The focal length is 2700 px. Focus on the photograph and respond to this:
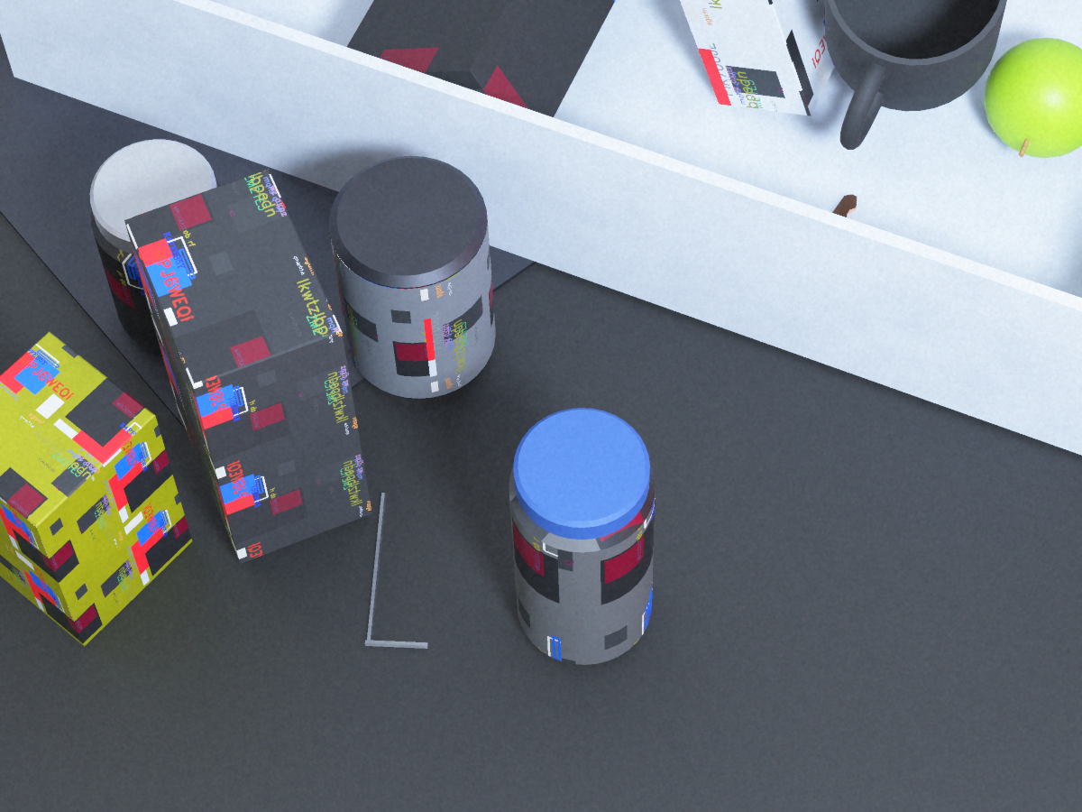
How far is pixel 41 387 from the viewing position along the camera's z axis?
1202mm

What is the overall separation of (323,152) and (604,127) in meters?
0.150

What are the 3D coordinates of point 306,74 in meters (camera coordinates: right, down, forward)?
(-0.114, -0.161, 1.316)

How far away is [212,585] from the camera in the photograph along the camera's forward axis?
1288mm

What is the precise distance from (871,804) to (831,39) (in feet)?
1.245

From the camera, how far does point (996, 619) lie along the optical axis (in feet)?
4.167

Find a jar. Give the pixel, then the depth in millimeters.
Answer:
[582,535], 1148 millimeters

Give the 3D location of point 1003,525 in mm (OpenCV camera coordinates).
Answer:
(222, 57, 1295)

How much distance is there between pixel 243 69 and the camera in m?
1.336

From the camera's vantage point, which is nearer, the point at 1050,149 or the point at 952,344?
the point at 952,344

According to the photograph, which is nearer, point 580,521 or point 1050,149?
point 580,521

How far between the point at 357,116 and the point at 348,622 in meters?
0.250

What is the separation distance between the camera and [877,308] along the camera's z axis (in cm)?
127.7

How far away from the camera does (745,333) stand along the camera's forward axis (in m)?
1.346

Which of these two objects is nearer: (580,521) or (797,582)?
(580,521)

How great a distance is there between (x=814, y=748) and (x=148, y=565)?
1.063 feet

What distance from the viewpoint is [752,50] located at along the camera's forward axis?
1364 millimetres

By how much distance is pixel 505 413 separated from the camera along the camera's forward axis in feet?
4.369
